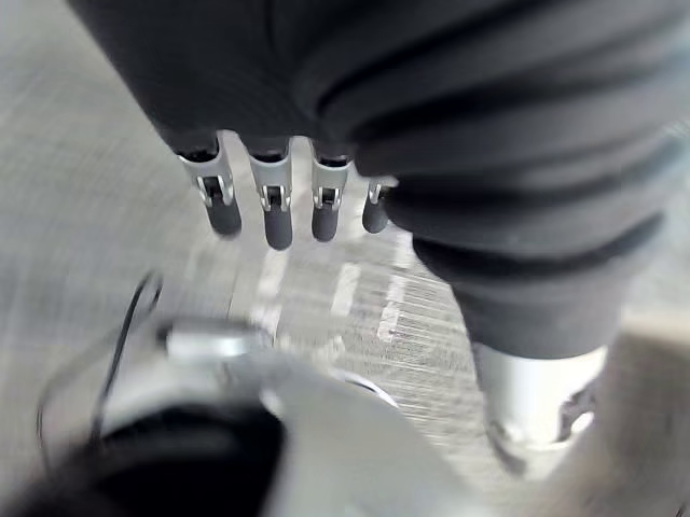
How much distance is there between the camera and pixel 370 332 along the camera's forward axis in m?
0.71

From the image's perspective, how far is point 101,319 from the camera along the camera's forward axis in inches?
21.90

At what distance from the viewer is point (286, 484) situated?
0.613ft

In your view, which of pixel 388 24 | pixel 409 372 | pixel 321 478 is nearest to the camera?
pixel 388 24

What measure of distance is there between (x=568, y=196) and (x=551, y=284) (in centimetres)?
1.9

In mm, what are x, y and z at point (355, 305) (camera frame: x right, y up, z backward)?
(1, -79, -698)

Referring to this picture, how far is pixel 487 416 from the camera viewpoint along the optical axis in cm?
13.7

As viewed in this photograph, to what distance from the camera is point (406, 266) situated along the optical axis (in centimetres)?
72.7

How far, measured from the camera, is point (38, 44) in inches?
19.71

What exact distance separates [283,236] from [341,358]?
1.735 feet

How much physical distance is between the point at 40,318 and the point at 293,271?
41.3 centimetres

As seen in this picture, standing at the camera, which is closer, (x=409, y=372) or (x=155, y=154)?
(x=155, y=154)

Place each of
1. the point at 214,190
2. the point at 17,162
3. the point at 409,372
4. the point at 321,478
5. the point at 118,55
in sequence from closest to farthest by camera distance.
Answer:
1. the point at 118,55
2. the point at 214,190
3. the point at 321,478
4. the point at 17,162
5. the point at 409,372

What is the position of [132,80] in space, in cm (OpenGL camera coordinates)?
(-6.0, 5.0, -8.8)

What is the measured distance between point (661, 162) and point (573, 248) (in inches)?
0.81

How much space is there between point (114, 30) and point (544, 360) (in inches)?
5.56

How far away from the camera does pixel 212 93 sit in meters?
0.08

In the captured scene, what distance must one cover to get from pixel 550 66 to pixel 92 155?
0.69 m

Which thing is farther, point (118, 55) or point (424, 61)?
point (118, 55)

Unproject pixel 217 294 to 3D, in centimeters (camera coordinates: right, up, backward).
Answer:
(-25.4, -4.9, -60.5)

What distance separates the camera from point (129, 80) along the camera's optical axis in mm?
89

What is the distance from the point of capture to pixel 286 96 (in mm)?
76

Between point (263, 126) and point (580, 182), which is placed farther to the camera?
point (263, 126)
